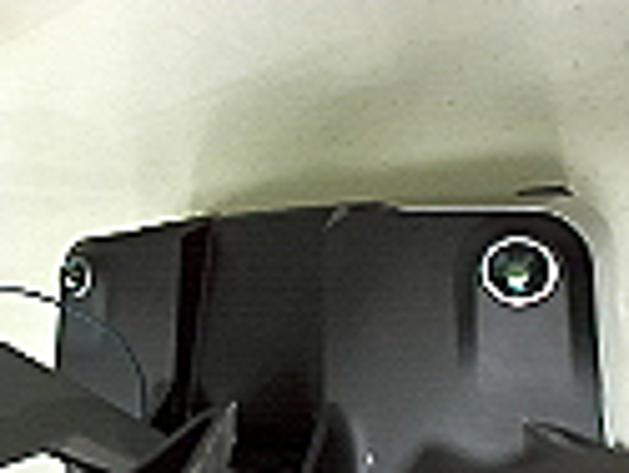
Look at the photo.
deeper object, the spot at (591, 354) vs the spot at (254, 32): the spot at (254, 32)
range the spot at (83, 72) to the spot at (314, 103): 591 millimetres
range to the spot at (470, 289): 377 millimetres
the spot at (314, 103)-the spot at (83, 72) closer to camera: the spot at (314, 103)
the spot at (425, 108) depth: 679 millimetres
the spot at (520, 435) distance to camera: 351 millimetres
